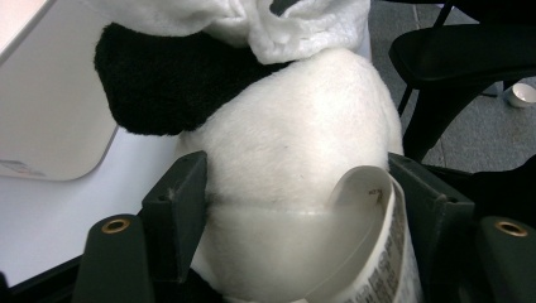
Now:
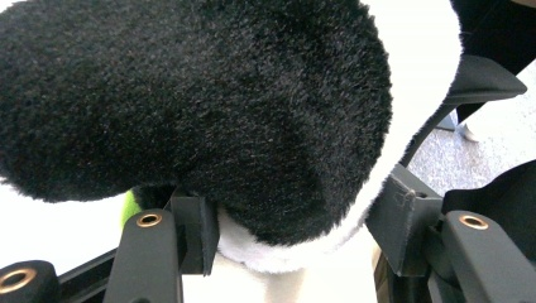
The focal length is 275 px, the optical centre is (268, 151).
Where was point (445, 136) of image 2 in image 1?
[485, 103]
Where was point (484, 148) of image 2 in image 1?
[531, 115]
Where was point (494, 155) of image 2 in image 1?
out of view
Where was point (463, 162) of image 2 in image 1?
[504, 130]
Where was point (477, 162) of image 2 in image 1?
[520, 130]
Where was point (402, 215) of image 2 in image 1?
on the gripper
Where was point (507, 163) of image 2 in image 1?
out of view
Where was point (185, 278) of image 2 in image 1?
hidden
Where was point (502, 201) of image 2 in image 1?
[534, 187]
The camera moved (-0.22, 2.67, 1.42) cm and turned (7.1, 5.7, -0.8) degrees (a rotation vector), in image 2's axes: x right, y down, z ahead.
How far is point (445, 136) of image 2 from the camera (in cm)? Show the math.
In image 1: (485, 103)
Lens distortion: small
With the camera's turn undone = (485, 103) rotated by (-7.1, -5.7, 0.8) degrees = (442, 142)
Parallax in y = 142 - 136 = 6 px, too small to triangulate
Estimated depth ~ 134.6 cm
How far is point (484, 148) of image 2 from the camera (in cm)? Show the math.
In image 1: (531, 115)
Lens distortion: small
With the camera's turn undone = (531, 115) rotated by (-7.1, -5.7, 0.8) degrees = (482, 154)
Parallax in y = 154 - 148 = 6 px, too small to triangulate
Estimated depth ~ 133.9 cm
